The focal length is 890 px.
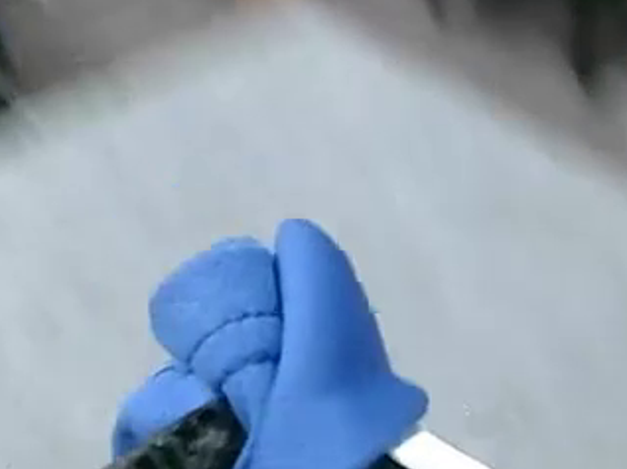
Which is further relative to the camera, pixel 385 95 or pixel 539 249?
pixel 385 95

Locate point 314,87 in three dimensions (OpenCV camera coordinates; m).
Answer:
(0.001, -0.101, 0.622)

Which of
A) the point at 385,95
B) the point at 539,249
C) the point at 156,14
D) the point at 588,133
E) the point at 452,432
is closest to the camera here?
the point at 452,432

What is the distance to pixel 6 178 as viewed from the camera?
0.590m

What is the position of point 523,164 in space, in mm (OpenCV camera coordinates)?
(127, -42, 540)

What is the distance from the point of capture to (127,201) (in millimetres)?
561

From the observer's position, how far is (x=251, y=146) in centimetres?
58.6

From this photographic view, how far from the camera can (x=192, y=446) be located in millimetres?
114

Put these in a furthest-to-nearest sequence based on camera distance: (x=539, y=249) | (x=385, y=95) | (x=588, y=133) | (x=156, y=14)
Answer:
(x=156, y=14) → (x=588, y=133) → (x=385, y=95) → (x=539, y=249)

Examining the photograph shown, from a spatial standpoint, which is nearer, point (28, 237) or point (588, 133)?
point (28, 237)

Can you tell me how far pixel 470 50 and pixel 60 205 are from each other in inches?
55.66

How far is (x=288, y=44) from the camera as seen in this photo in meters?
0.662

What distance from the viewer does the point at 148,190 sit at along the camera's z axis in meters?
0.566

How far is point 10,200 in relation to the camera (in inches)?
22.65

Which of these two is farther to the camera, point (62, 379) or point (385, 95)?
point (385, 95)

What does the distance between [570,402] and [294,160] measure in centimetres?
23.8

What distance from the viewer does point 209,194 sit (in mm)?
558

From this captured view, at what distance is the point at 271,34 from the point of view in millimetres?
673

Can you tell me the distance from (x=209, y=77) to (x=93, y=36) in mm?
1509

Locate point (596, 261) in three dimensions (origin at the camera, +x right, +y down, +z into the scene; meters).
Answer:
(0.152, 0.014, 0.480)

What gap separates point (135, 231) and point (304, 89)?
162 mm

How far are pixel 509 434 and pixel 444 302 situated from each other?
0.283 feet

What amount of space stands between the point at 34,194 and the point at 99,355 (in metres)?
0.148
